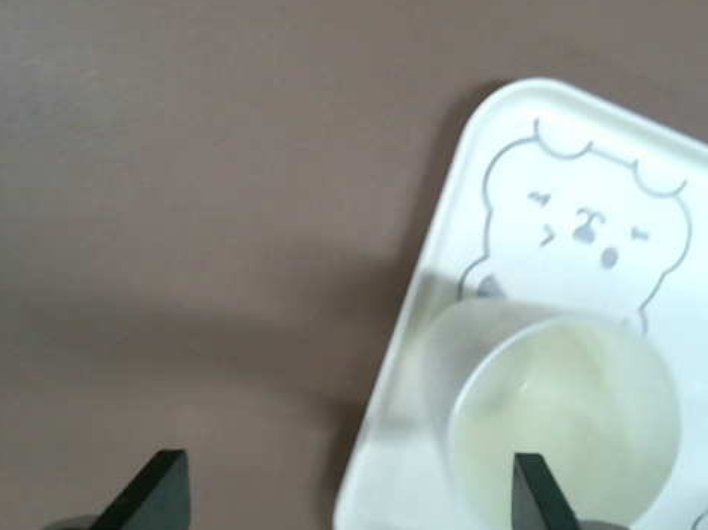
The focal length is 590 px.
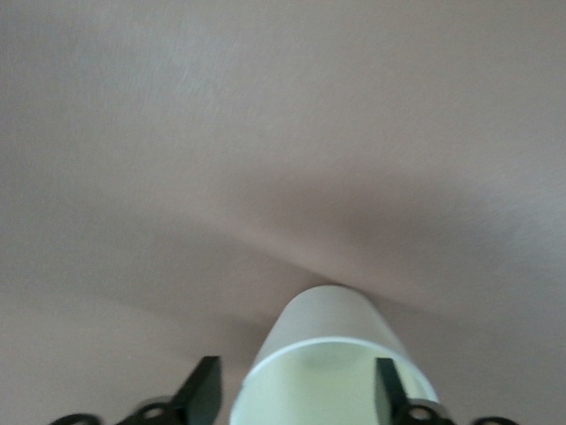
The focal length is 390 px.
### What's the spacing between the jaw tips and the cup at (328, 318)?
The Euclidean distance from the gripper fingertips to the cup at (328, 318) is 4 cm.

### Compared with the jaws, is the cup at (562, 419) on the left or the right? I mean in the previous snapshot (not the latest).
The side of the gripper that the cup at (562, 419) is on is the right.

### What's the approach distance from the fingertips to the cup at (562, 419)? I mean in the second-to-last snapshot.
The approach-axis offset between the TCP and the cup at (562, 419) is 9 cm.

